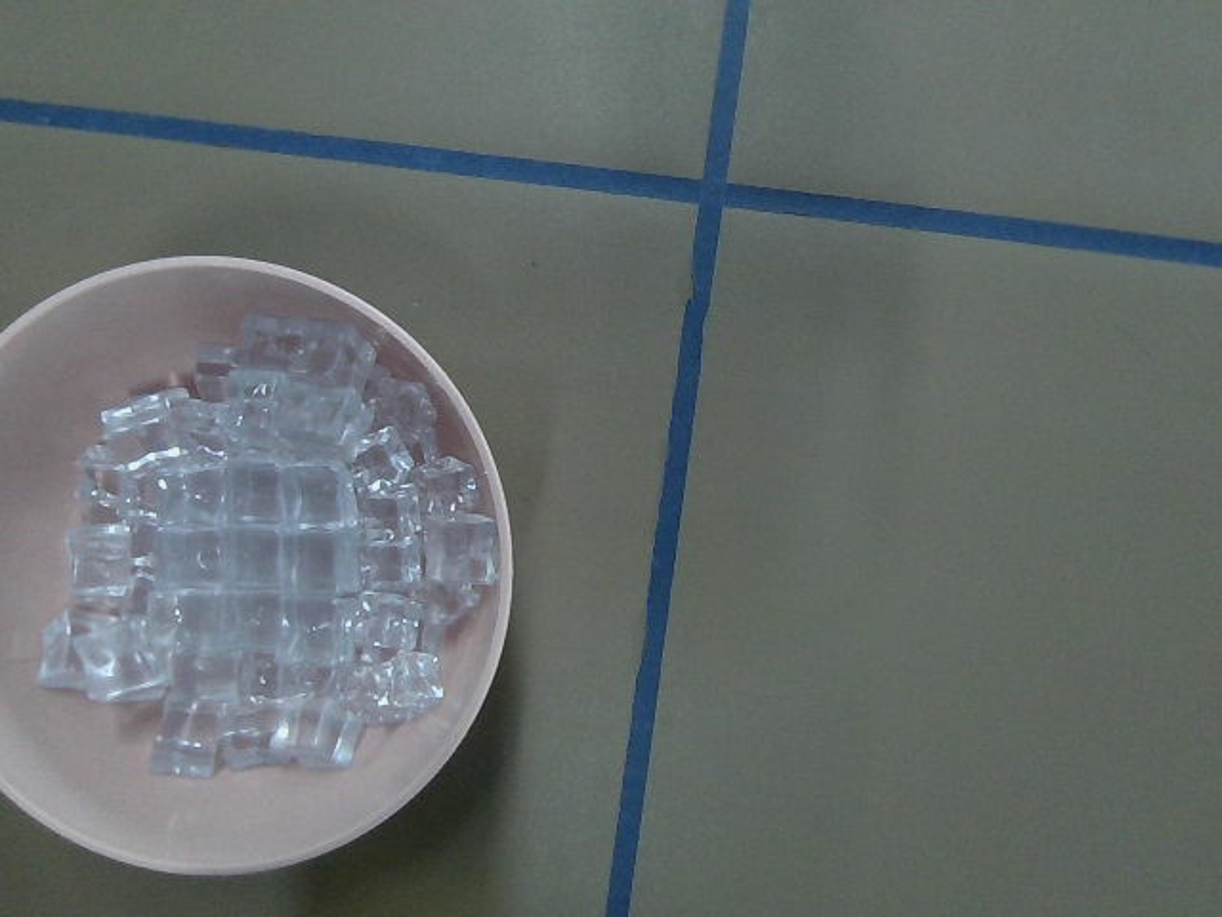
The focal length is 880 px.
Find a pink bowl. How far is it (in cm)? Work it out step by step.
Pixel: (121, 333)
Opposite edges: (255, 262), (255, 870)
Apparent span = 870 - 262 = 608 px
Physical span: about 19.7 cm
Depth = focal length * physical span / apparent span = 880 * 19.7 / 608 = 28.5 cm
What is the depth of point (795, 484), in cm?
37.6
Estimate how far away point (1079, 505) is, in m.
0.373
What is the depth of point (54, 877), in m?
0.386
